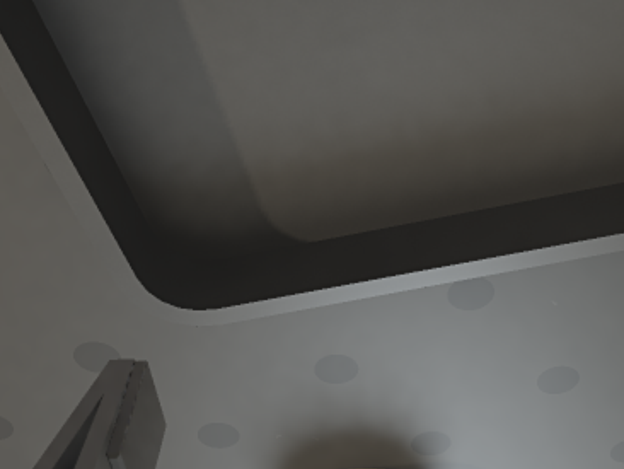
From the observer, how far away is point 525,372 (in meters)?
0.302

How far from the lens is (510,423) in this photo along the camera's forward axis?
1.054 ft

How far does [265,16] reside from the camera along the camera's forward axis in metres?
0.214

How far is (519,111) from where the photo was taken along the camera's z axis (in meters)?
0.229

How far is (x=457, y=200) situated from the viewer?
0.817 ft

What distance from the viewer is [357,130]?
23.5 centimetres

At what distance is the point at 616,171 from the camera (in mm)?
241

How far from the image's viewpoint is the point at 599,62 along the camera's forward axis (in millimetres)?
219
